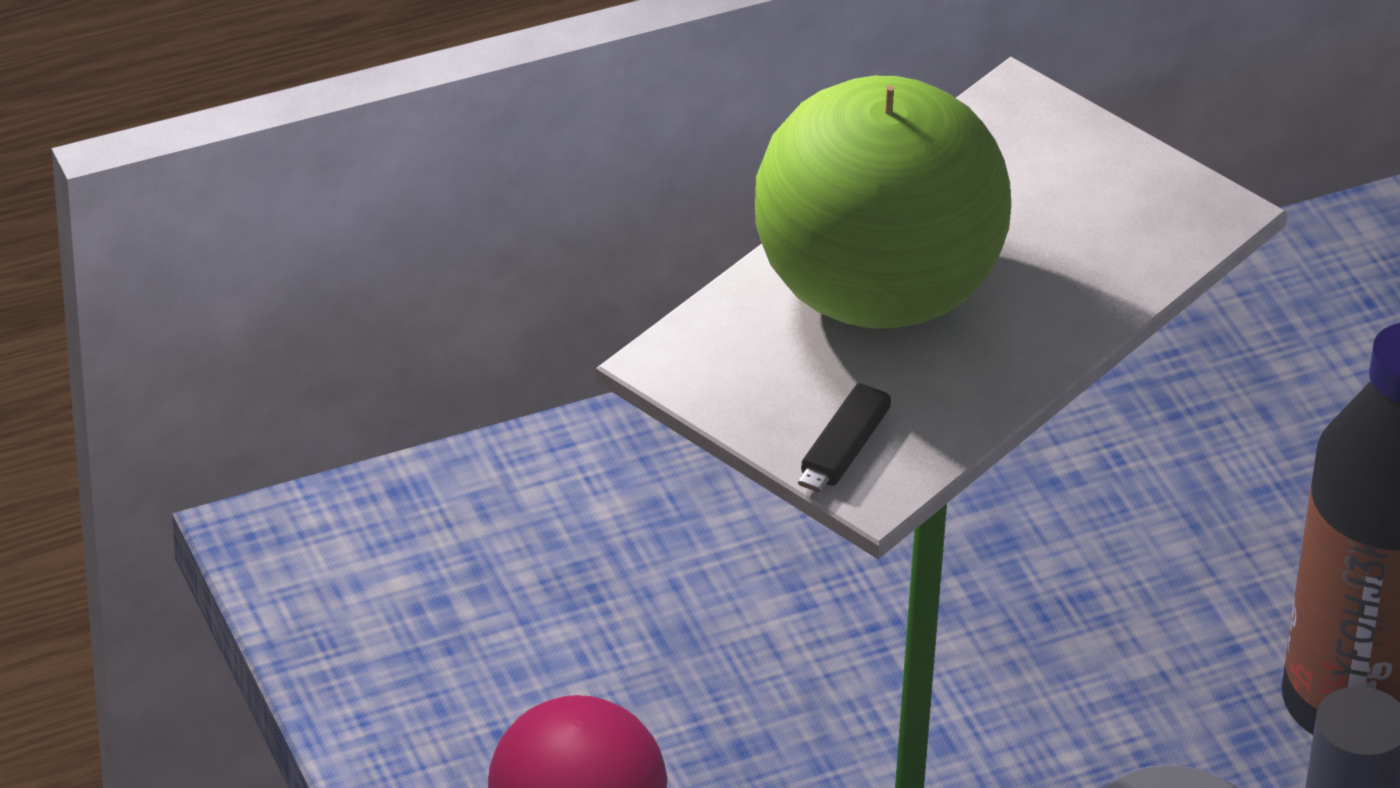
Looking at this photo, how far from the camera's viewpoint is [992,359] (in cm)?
170.2

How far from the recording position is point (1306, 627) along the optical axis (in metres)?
1.99

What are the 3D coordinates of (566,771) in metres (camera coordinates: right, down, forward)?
(-0.049, 0.138, 1.909)

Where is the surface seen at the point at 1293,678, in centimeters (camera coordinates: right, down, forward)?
(22.8, 10.9, 201.0)

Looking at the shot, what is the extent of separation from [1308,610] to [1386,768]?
0.07m

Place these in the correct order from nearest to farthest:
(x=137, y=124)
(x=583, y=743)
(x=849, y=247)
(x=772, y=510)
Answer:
(x=849, y=247), (x=583, y=743), (x=772, y=510), (x=137, y=124)

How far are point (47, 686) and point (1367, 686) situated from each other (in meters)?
1.15

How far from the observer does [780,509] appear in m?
2.10

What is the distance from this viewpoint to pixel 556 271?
7.236 feet

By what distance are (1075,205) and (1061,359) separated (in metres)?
0.08

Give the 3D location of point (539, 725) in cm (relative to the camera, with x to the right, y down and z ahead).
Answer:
(-5.9, 12.2, 192.2)

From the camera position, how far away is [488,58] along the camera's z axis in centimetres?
212.1

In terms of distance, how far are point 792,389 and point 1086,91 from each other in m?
0.60

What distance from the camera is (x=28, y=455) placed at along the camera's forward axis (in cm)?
308.2

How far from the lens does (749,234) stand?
2.24 metres

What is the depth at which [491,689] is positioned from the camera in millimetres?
2021

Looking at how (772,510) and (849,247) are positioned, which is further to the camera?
(772,510)

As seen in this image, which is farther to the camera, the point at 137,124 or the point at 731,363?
the point at 137,124

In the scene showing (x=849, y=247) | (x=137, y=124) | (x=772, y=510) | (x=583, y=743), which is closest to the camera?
(x=849, y=247)

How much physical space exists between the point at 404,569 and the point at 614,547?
84 mm

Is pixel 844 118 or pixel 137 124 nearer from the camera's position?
pixel 844 118

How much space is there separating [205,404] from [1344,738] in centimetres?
51.1

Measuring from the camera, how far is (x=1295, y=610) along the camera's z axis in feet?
6.54
